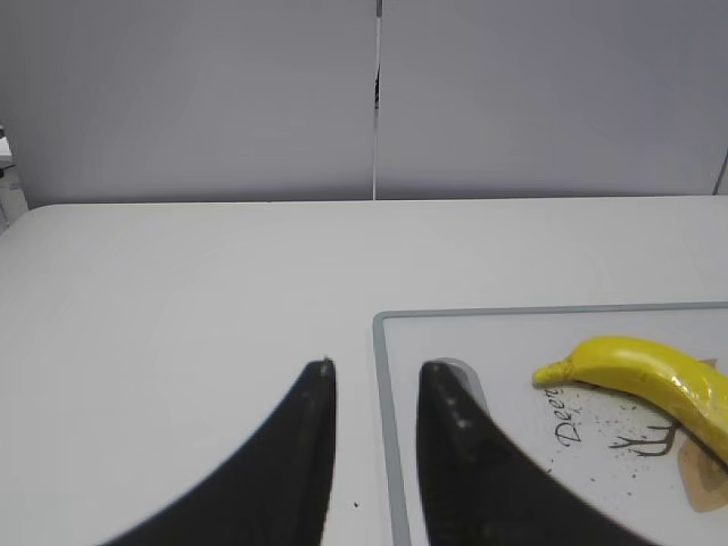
**Question:** Give the straight-line distance between the banana and the tool tip.
**Answer:** about 279 millimeters

